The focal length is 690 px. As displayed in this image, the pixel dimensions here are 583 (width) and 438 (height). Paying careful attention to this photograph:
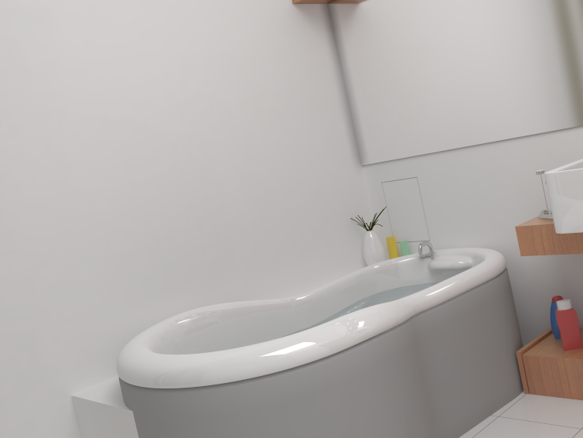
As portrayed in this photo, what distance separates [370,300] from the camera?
126 inches

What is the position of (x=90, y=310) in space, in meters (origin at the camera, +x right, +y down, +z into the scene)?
(-0.76, 0.35, 2.61)

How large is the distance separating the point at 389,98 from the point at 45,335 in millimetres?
1994

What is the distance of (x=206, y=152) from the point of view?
3.03m

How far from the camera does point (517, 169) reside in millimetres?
3071

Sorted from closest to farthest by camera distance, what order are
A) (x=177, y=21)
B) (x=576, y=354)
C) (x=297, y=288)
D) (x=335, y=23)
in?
(x=576, y=354), (x=177, y=21), (x=297, y=288), (x=335, y=23)

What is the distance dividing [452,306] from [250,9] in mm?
1685

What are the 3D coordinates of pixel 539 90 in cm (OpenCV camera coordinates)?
(106, -55, 291)

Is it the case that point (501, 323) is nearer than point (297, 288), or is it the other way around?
point (501, 323)

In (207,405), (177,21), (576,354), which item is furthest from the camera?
(177,21)

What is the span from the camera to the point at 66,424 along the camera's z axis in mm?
2517

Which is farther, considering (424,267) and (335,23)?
(335,23)

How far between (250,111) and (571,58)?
1411 mm

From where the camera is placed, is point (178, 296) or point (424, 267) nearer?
point (178, 296)

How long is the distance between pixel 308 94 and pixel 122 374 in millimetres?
1808

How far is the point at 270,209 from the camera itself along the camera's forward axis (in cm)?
325

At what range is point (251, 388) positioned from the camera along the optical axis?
77.4 inches

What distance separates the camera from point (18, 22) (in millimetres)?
2501

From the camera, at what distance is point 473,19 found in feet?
10.0

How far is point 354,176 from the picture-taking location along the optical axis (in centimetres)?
367

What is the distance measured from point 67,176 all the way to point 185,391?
103 cm

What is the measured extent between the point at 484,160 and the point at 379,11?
0.92 meters

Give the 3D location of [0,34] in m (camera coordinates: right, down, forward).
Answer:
(-1.05, -0.67, 2.46)
